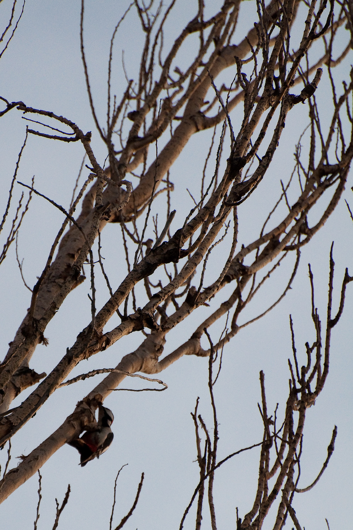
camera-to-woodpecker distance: 2.45 m.
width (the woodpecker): 0.09 m.
